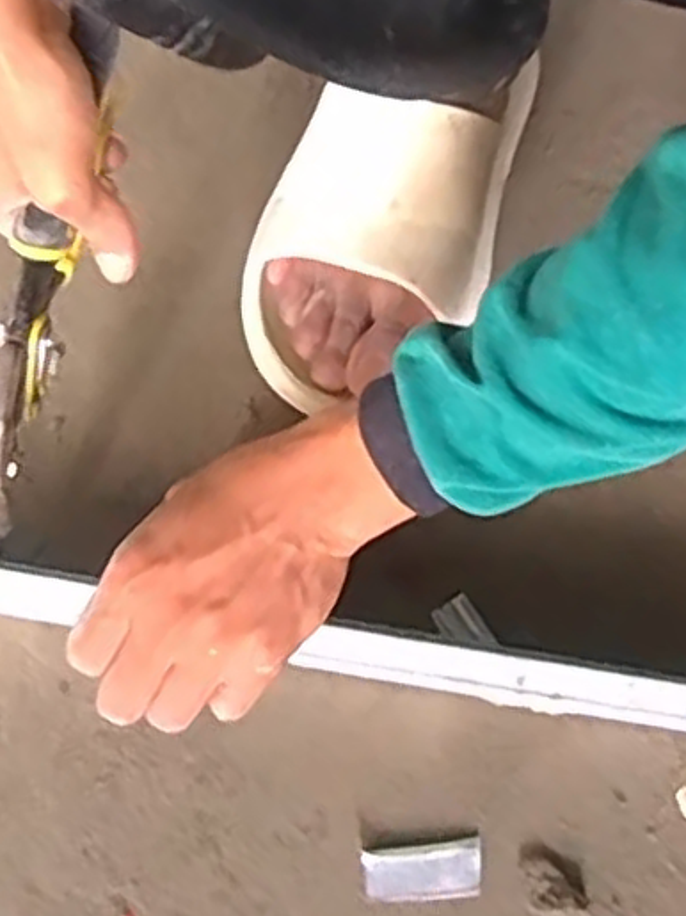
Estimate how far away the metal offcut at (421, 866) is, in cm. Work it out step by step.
Edges: (362, 879), (482, 866)
Physical size: about 4.9 cm
Apparent size = sqrt((482 - 362)^2 + (879 - 866)^2) = 121 px
Focal length: about 1070 px
Distance from the camera = focal length * physical size / apparent size = 1070 * 4.9 / 121 = 43.3 cm
